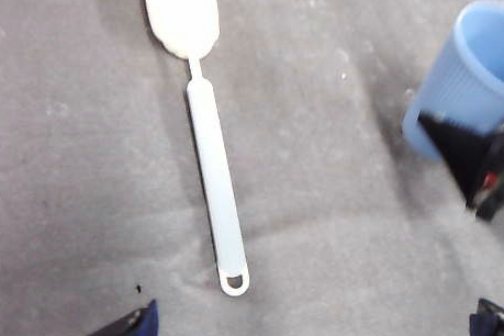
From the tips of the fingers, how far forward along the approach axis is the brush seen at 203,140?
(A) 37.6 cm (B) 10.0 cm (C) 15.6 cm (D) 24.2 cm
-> (D) 24.2 cm
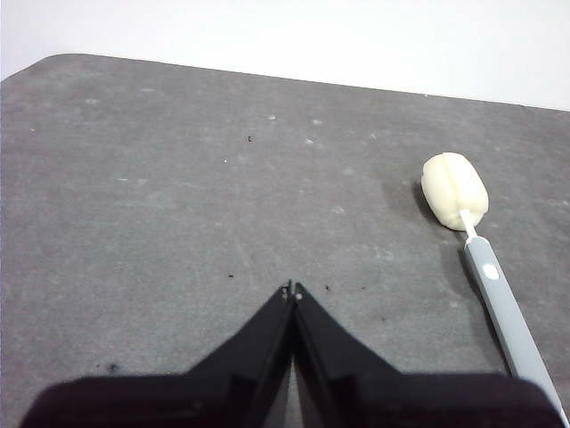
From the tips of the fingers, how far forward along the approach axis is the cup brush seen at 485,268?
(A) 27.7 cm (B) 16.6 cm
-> (B) 16.6 cm
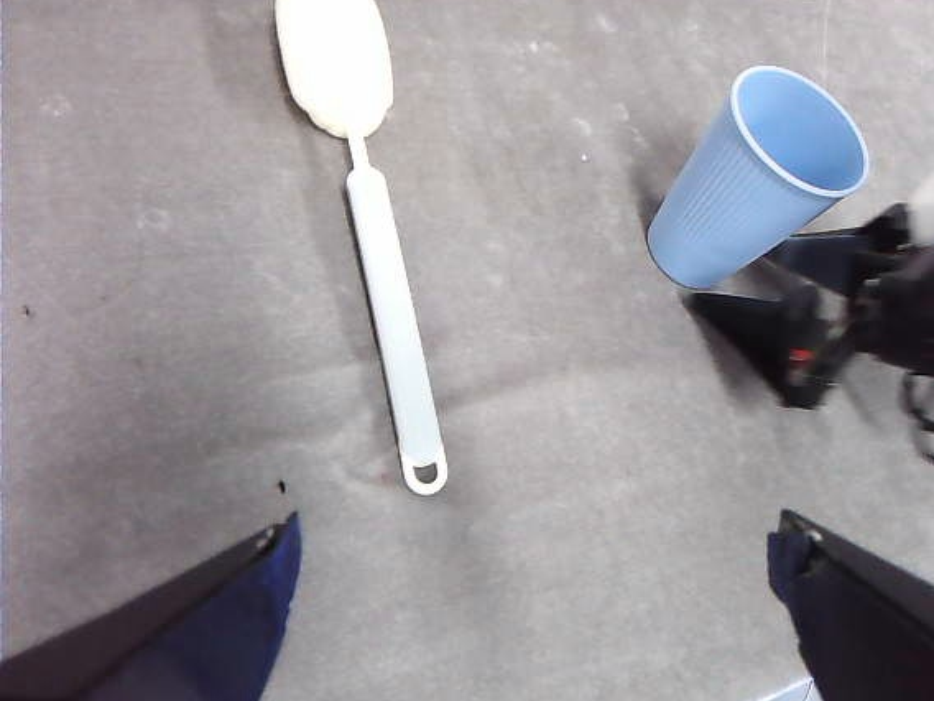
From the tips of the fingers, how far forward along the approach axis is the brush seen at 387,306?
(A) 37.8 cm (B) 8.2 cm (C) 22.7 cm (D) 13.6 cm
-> (C) 22.7 cm
